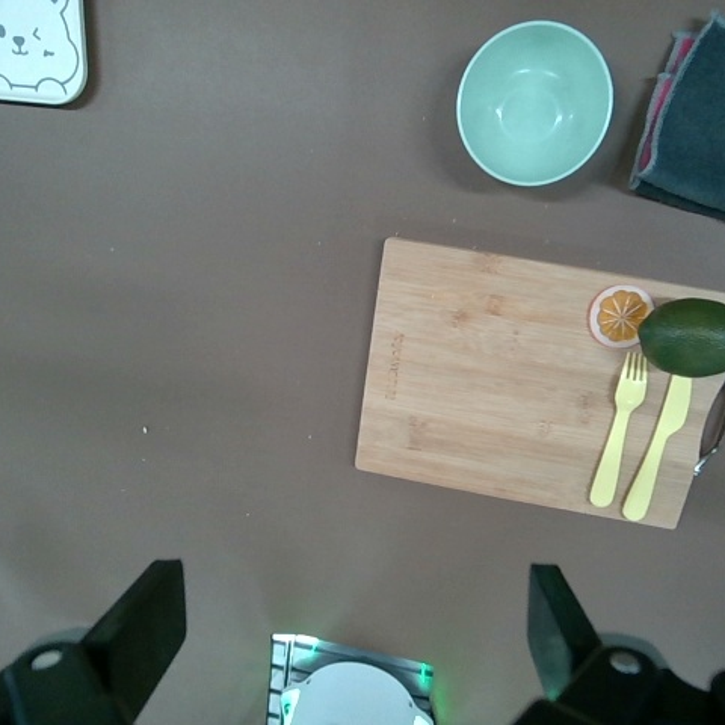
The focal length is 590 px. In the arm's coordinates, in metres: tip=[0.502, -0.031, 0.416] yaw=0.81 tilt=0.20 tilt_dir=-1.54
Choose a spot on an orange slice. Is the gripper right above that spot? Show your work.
Orange slice: pixel (617, 313)
Going straight down, the gripper lands at: (445, 318)
Gap right in the picture ≈ 0.154 m
Gap up in the picture ≈ 0.008 m
Picture right, in the arm's axes = (cos(yaw), sin(yaw)) = (cos(0.81), sin(0.81)) = (0.689, 0.724)
Picture up, in the arm's axes = (-sin(yaw), cos(yaw)) = (-0.724, 0.689)
Move = gap right * picture right + gap up * picture up = 0.154 * (0.689, 0.724) + 0.008 * (-0.724, 0.689) = (0.100, 0.117) m
New position = tip + move = (0.502, -0.031) + (0.100, 0.117) = (0.602, 0.086) m
Length of the move = sqrt(0.100^2 + 0.117^2) = 0.154 m
Lined up (within 0.02 m)? 0.154 >= 0.02, so no
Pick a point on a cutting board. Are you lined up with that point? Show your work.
Cutting board: pixel (490, 388)
Going straight down, the gripper lands at: (445, 318)
Gap right in the picture ≈ 0.044 m
Gap up in the picture ≈ -0.068 m
Picture right, in the arm's axes = (cos(yaw), sin(yaw)) = (cos(0.81), sin(0.81)) = (0.689, 0.724)
Picture up, in the arm's axes = (-sin(yaw), cos(yaw)) = (-0.724, 0.689)
Move = gap right * picture right + gap up * picture up = 0.044 * (0.689, 0.724) + (-0.068) * (-0.724, 0.689) = (0.080, -0.015) m
New position = tip + move = (0.502, -0.031) + (0.080, -0.015) = (0.582, -0.046) m
Length of the move = sqrt(0.080^2 + (-0.015)^2) = 0.081 m
Lined up (within 0.02 m)? 0.081 >= 0.02, so no
